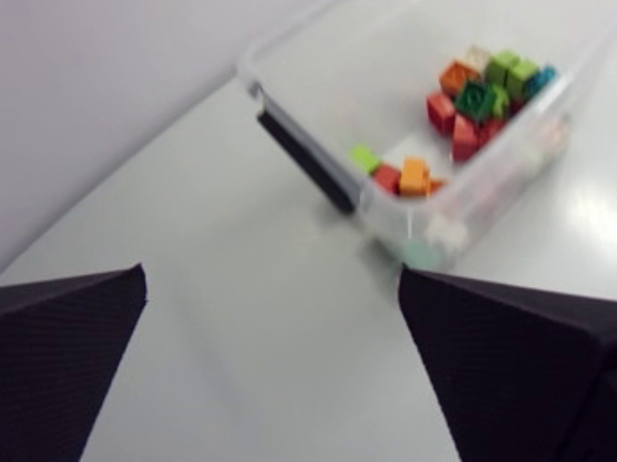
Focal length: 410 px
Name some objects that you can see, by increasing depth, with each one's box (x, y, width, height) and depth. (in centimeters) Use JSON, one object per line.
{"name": "green toy block", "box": [505, 59, 33, 42], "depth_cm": 33.2}
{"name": "orange toy block", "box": [399, 158, 31, 38], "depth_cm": 33.6}
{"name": "red toy block", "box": [452, 115, 30, 47], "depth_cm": 34.6}
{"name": "green toy block", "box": [486, 50, 34, 36], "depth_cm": 35.0}
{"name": "red toy block", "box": [372, 164, 29, 30], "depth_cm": 35.3}
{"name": "green toy block", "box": [453, 81, 36, 39], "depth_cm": 35.7}
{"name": "red toy block", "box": [426, 92, 29, 45], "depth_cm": 37.4}
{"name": "green toy block", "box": [349, 144, 32, 32], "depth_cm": 37.4}
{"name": "orange toy block", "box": [439, 61, 41, 36], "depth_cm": 37.6}

